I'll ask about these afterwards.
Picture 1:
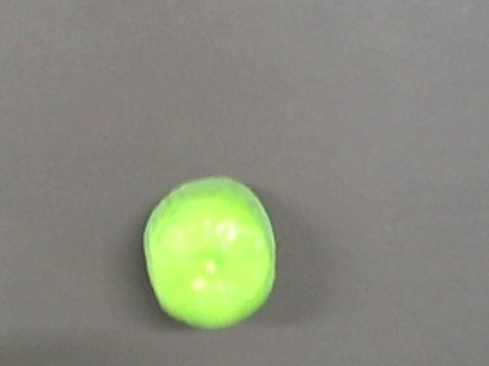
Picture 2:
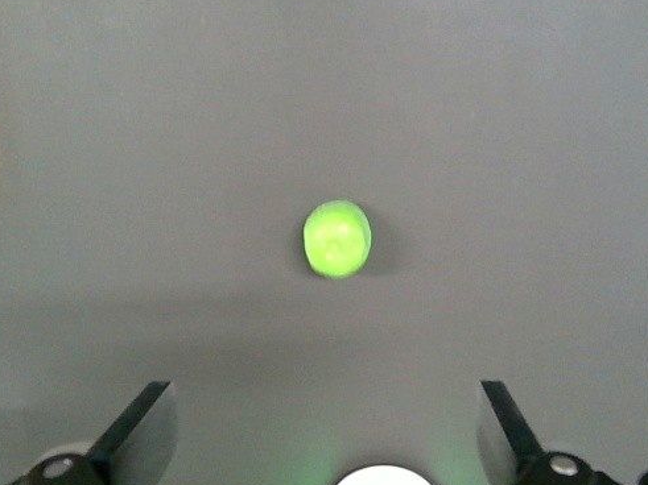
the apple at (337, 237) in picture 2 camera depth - 50.4 centimetres
